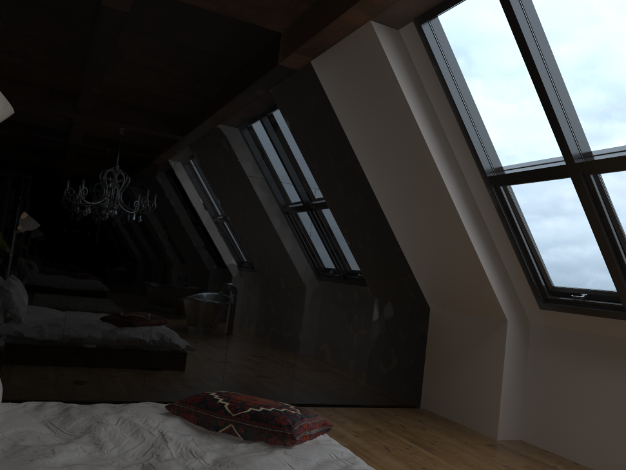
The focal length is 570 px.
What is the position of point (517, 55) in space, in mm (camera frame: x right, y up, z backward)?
(1354, 1190, -3771)

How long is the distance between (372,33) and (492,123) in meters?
1.16

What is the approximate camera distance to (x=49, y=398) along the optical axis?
4381mm

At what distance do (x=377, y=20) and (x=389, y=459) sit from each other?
10.5ft

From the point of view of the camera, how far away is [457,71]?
4.29 m

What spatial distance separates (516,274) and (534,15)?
2.17 m

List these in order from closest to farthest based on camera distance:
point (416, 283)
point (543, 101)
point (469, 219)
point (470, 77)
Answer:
1. point (543, 101)
2. point (470, 77)
3. point (469, 219)
4. point (416, 283)

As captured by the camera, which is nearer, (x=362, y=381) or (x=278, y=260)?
(x=278, y=260)

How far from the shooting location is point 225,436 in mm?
2725

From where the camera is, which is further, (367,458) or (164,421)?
(367,458)

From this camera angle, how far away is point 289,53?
4.97m

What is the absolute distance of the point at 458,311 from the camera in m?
5.47

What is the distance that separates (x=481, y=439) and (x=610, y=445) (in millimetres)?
987

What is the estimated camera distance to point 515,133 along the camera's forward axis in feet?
13.6

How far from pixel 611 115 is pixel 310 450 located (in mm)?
2627

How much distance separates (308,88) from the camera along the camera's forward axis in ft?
17.5

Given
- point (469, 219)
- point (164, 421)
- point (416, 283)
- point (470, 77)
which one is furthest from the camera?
point (416, 283)

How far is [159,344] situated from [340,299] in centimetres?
172

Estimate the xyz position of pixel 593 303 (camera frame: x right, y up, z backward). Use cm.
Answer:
(211, -51, -430)

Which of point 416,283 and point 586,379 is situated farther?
point 416,283

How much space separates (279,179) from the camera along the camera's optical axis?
5.21 m

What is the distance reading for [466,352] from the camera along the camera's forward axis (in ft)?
17.4

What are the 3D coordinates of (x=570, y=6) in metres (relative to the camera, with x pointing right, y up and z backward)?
(1.50, 1.32, -3.30)
